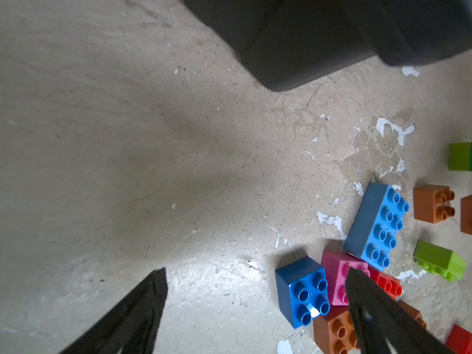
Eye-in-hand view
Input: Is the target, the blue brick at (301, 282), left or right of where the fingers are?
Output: That's right.
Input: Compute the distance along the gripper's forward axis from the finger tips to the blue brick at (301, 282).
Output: That'd be 3.2 cm.
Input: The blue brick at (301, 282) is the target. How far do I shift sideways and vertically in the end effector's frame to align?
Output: It's 2.9 cm to the right and 4.5 cm down in the gripper's frame.
